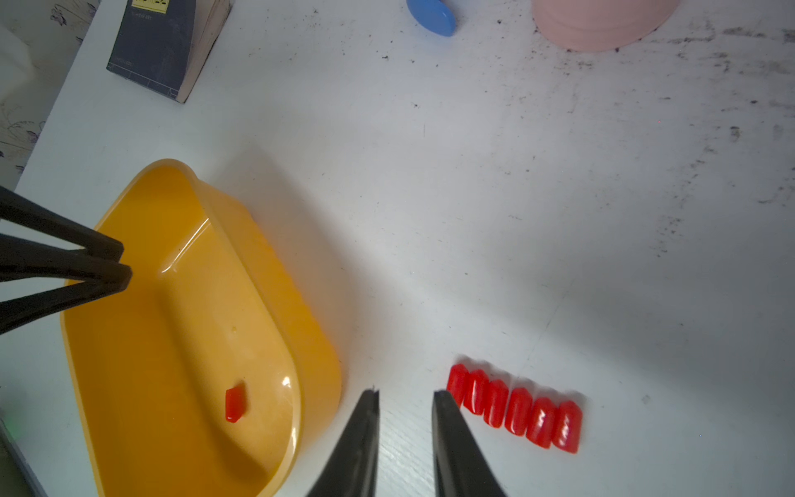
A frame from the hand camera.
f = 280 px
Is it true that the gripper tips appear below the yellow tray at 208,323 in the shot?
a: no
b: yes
b
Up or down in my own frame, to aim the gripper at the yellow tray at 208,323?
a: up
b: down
b
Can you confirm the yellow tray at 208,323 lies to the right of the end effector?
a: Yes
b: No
b
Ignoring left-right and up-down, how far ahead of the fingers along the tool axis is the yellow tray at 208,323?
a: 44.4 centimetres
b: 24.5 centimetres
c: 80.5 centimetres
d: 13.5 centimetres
d
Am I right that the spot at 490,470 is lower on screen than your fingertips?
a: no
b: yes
b
